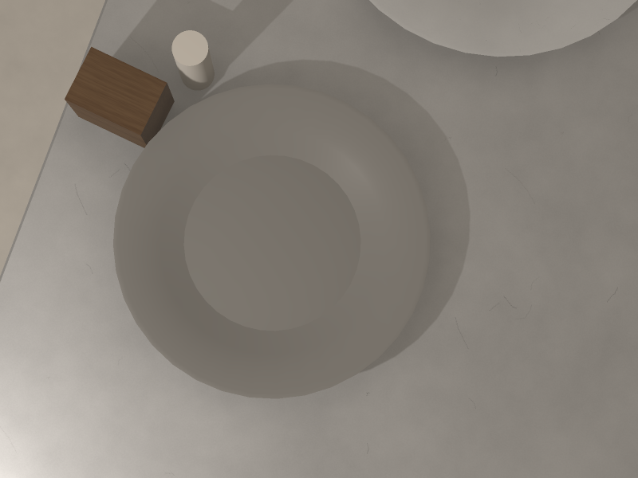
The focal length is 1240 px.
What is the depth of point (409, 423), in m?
0.824
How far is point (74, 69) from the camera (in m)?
1.473
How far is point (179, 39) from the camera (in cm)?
77.8
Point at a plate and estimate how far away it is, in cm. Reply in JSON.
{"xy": [271, 241], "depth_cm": 83.1}
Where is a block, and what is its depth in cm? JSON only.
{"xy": [120, 98], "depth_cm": 78.7}
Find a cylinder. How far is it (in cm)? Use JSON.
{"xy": [193, 60], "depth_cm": 77.7}
